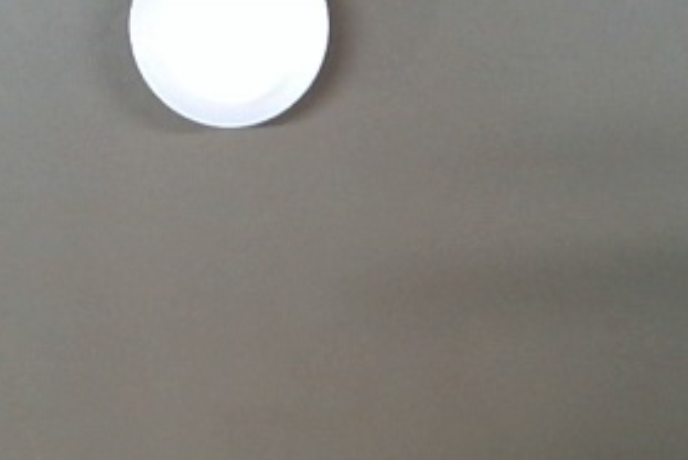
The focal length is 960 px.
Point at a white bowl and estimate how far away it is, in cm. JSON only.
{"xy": [229, 28], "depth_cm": 60.3}
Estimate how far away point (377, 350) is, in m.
0.650
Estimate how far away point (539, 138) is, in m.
0.622
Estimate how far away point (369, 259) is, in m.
0.638
